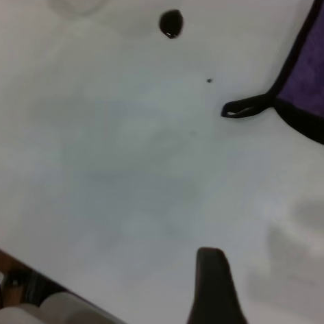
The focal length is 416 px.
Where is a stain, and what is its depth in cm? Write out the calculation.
Pixel: (171, 23)
Edges: (167, 36), (174, 9)
Size in pixels = √((174 - 167)² + (36 - 9)²) = 28 px
Actual size ≈ 2.9 cm
Distance from the camera = focal length × actual size / size in pixels = 416 × 2.9 / 28 = 43.1 cm
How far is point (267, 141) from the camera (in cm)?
38.5
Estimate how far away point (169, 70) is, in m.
0.429
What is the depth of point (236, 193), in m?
0.386
